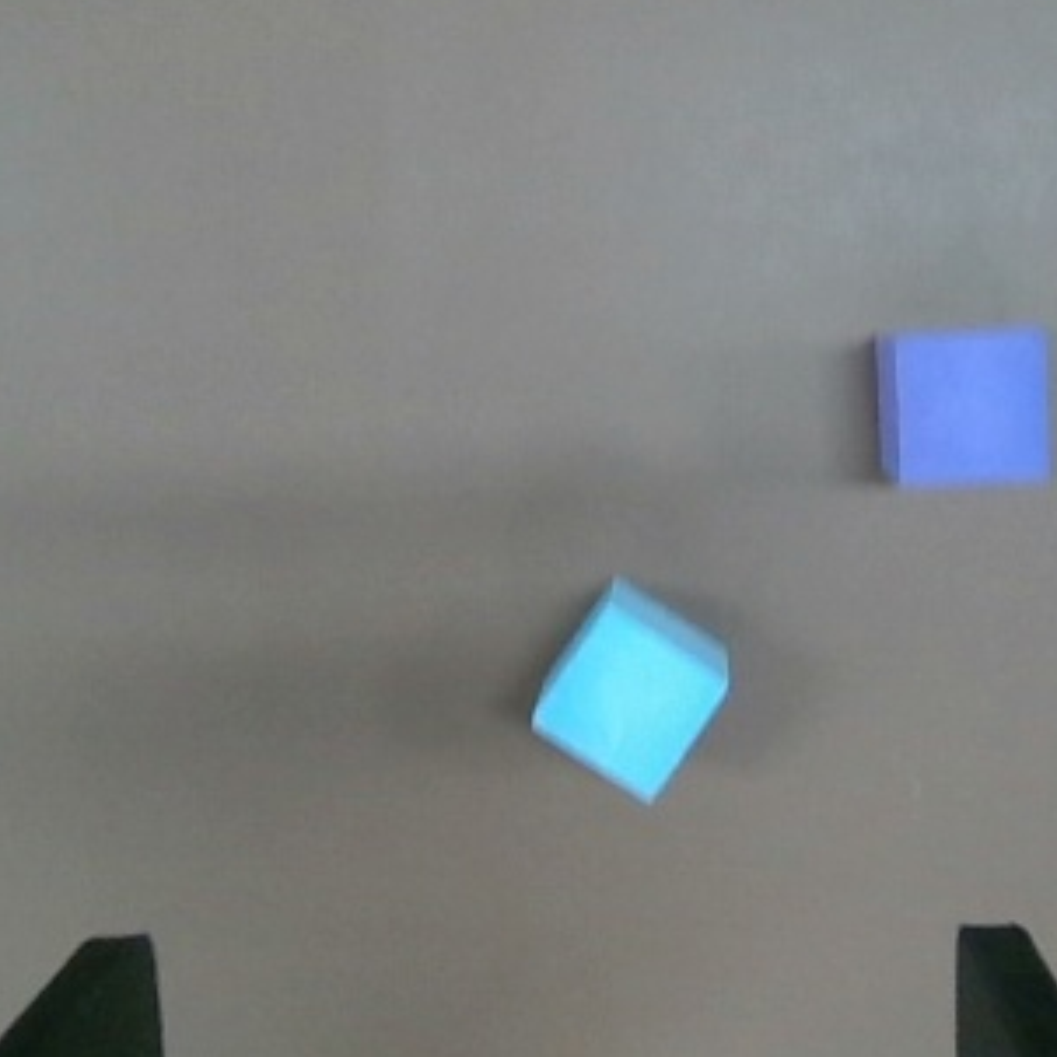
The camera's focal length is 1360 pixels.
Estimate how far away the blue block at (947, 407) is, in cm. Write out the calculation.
Actual size: about 6.5 cm
Edges: (880, 407), (1048, 407)
Size in pixels = 1048 - 880 = 168 px
Depth = focal length * actual size / size in pixels = 1360 * 6.5 / 168 = 52.6 cm
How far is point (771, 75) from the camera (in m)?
0.581
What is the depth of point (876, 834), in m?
0.617
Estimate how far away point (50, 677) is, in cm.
61.8
